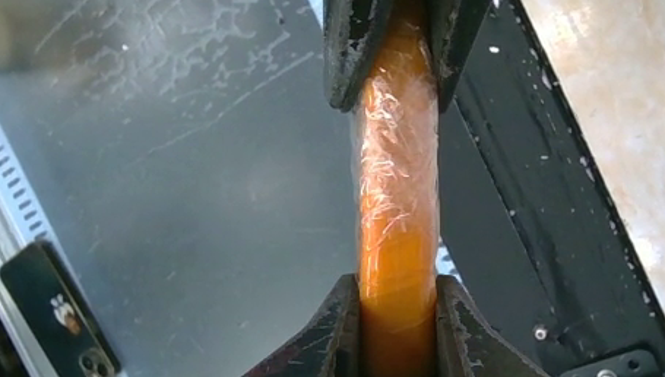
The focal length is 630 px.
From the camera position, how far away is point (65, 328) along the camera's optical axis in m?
0.634

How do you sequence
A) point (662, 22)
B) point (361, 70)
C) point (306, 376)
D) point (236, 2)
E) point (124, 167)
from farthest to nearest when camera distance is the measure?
point (124, 167)
point (236, 2)
point (662, 22)
point (361, 70)
point (306, 376)

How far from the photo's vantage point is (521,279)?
425mm

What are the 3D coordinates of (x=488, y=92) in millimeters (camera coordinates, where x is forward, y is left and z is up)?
(414, -105, 64)

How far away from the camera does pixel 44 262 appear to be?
630 mm

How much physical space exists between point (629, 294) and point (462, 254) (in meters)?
0.116

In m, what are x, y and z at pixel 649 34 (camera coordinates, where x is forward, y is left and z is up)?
(0.362, -0.193, 0.094)

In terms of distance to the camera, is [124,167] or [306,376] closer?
[306,376]

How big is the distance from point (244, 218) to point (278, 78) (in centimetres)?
11.8

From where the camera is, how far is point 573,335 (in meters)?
0.417

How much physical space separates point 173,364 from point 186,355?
0.063 ft

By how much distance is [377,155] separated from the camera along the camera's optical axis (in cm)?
12.3

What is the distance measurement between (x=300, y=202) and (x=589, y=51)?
0.784 ft

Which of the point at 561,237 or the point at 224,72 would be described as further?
the point at 224,72

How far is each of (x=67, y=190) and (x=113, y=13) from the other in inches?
6.67

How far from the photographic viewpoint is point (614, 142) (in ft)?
1.261

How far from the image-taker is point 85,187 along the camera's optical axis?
597 mm

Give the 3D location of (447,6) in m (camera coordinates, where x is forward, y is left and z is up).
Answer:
(0.111, -0.021, 0.032)

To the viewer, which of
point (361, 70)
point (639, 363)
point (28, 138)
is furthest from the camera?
point (28, 138)

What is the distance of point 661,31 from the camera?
35.9cm

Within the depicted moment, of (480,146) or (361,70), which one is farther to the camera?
(480,146)

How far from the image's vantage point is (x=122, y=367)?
0.625 meters

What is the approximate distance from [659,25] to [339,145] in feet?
0.758
